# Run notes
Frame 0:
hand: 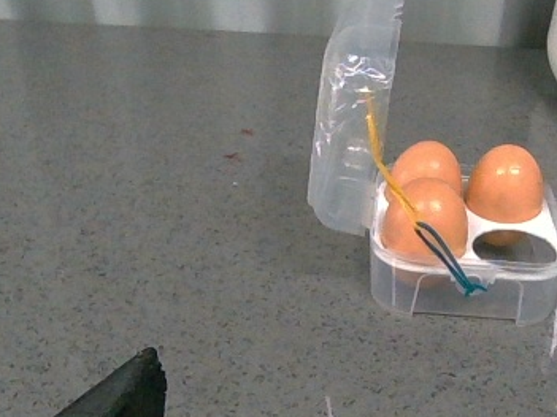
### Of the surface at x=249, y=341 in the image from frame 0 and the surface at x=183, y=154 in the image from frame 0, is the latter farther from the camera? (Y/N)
Y

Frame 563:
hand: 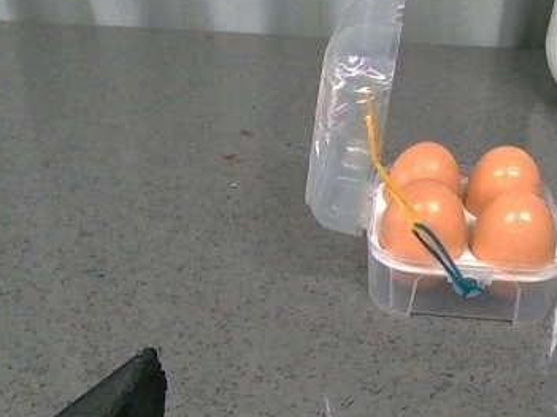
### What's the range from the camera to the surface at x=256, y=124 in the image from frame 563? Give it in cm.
52.0 cm

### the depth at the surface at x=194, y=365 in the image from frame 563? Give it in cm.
28.2 cm

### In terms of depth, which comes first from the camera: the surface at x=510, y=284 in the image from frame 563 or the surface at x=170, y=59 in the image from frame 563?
the surface at x=510, y=284 in the image from frame 563

